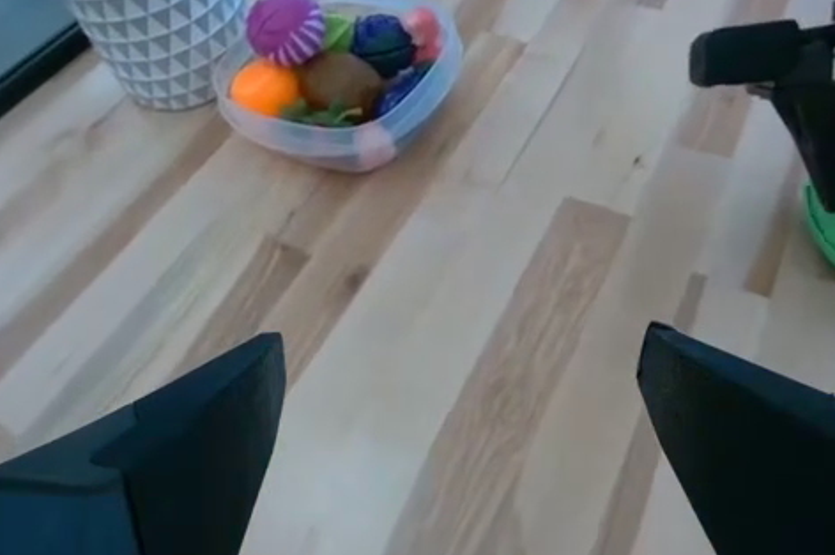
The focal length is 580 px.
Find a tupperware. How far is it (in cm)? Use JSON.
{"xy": [358, 149], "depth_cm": 38.9}
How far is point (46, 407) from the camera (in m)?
0.347
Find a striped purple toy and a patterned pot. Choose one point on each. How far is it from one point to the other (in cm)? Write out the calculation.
Striped purple toy: at (283, 18), depth: about 39.7 cm
Patterned pot: at (158, 4), depth: about 41.7 cm
Gap across the image: about 9.9 cm
Depth gap = 41.7 - 39.7 = 2.0 cm
Total distance = sqrt(gap across the image^2 + depth gap^2) = sqrt(9.9^2 + 2.0^2) = 10.1 cm
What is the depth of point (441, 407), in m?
0.317
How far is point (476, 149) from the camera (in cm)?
42.4
